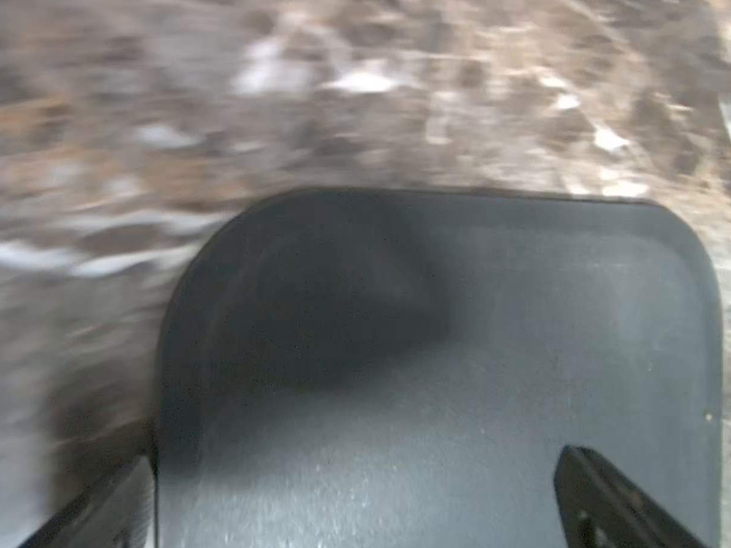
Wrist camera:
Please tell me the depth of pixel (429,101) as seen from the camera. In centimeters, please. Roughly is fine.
roughly 12 centimetres
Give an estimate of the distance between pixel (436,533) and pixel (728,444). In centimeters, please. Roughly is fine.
roughly 14 centimetres
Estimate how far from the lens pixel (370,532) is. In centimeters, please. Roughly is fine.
roughly 12 centimetres
